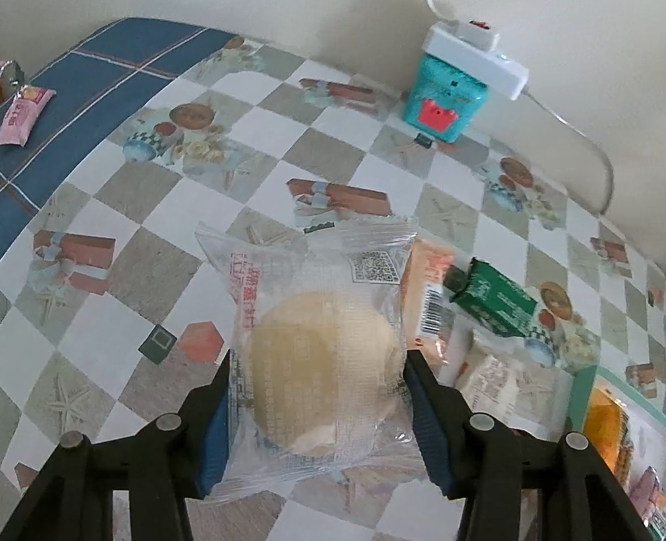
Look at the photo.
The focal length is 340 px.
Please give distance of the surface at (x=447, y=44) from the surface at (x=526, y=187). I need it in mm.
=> 204 millimeters
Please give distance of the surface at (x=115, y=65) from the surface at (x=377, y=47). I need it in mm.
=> 363 millimeters
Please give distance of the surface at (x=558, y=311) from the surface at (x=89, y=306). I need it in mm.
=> 431 millimeters
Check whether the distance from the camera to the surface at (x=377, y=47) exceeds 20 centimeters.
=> Yes
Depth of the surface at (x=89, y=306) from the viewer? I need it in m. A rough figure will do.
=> 0.21 meters
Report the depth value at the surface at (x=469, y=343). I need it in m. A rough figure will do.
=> 0.26 meters
